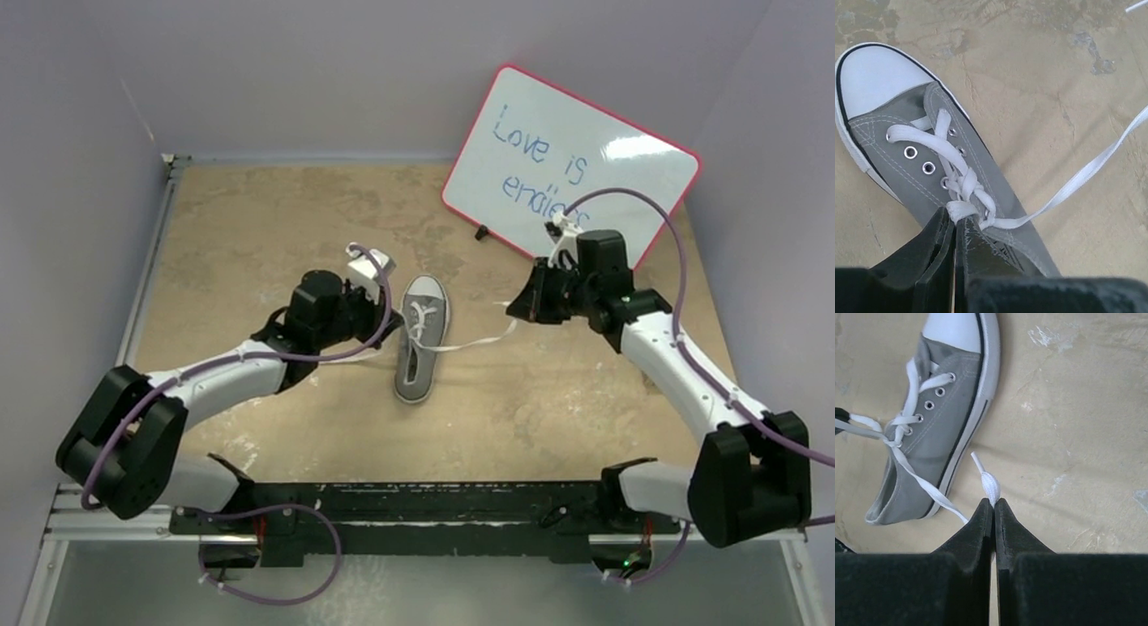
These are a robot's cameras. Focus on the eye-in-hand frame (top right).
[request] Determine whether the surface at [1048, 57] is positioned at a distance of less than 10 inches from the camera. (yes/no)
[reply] No
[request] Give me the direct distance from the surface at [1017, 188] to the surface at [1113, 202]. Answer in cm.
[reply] The surface at [1017, 188] and the surface at [1113, 202] sit about 9.8 centimeters from each other.
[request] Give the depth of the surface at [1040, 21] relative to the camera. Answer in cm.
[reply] The surface at [1040, 21] sits 33.9 centimeters from the camera.
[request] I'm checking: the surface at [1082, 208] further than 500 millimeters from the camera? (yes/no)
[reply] No
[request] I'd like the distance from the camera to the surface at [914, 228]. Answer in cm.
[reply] The distance between the lens and the surface at [914, 228] is 23.6 centimeters.
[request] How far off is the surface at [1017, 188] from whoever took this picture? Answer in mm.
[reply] The distance from the camera to the surface at [1017, 188] is 275 millimeters.
